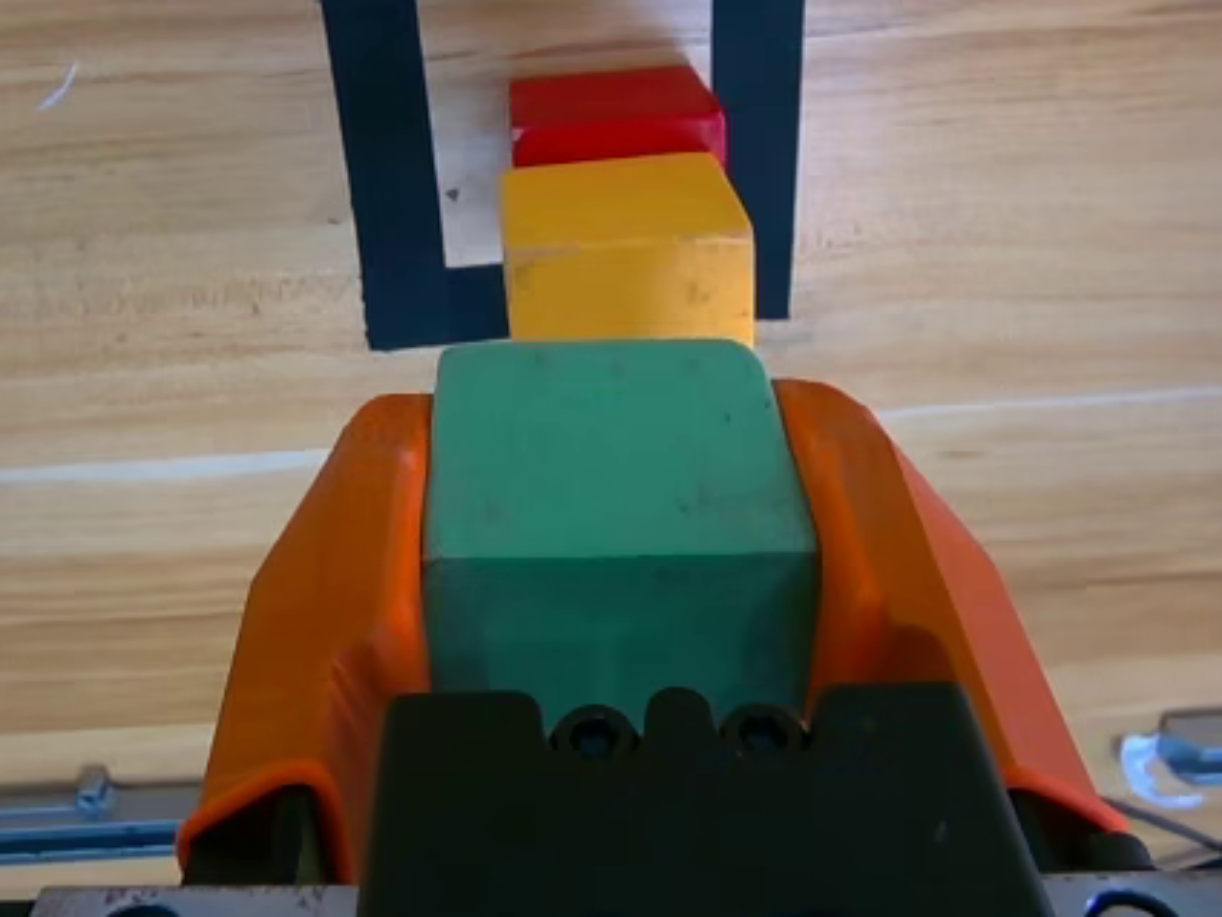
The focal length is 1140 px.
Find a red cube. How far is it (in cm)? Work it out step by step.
Position in the image: (613, 119)
Opposite edges: (510, 119), (723, 119)
Span in pixels = 723 - 510 = 213 px
Real span ≈ 4.0 cm
Distance from the camera = focal length * real span / span in pixels = 1140 * 4.0 / 213 = 21.4 cm
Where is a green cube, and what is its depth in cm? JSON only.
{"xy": [619, 484], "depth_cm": 11.5}
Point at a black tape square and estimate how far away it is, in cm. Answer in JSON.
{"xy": [369, 102], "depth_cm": 24.7}
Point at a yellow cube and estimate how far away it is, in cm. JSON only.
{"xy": [619, 254], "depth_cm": 18.2}
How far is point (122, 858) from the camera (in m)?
0.335
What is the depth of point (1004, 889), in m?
0.064
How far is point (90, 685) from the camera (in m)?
0.324
